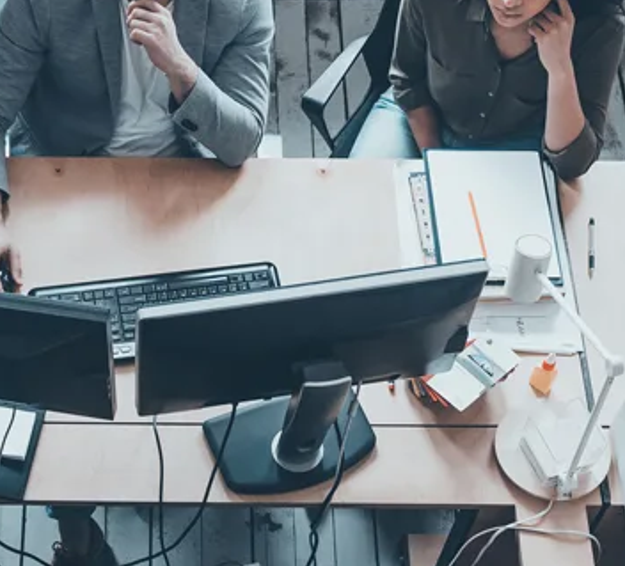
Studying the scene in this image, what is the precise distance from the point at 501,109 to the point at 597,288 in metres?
0.47

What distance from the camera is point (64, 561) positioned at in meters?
2.62

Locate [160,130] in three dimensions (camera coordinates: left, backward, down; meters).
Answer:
(0.29, -2.55, -0.29)

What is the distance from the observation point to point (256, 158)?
2476 mm

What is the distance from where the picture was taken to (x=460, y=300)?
1.90 metres

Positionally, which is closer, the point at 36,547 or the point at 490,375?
the point at 490,375

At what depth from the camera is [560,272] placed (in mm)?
2315

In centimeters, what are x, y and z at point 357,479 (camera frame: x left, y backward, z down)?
(-7, -212, 31)

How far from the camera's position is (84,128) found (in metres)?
2.52

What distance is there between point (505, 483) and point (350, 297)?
509mm

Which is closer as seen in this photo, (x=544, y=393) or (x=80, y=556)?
(x=544, y=393)

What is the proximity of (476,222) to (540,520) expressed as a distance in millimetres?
552

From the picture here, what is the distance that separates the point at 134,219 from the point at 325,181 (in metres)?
0.36

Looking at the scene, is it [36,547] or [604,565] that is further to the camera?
[36,547]

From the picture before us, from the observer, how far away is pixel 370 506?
2.11 metres

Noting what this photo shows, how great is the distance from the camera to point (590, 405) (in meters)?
2.19

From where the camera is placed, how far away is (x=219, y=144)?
237 cm

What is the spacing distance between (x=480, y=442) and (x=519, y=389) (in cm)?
12

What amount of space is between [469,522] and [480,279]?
0.57 m

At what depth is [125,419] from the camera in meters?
2.14

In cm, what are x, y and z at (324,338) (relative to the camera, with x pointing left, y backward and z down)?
(-2, -186, 8)
